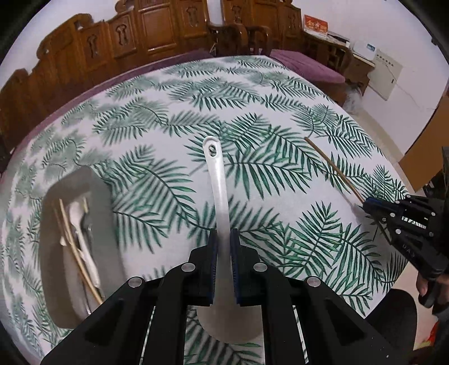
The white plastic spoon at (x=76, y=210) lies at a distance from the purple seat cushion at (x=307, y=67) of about 114.1 centimeters.
